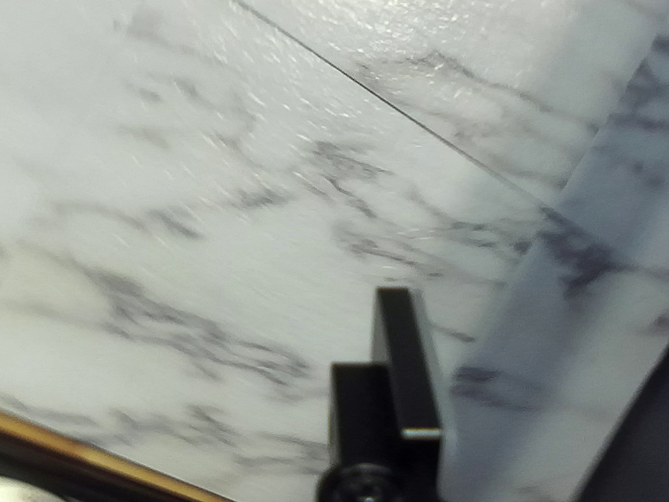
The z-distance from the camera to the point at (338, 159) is 0.590m.
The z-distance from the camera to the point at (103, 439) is 0.575m.
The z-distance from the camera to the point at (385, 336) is 0.131m.
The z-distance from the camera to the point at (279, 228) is 0.586m.
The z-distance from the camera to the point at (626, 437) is 0.734m.
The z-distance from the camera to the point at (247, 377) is 0.602m.
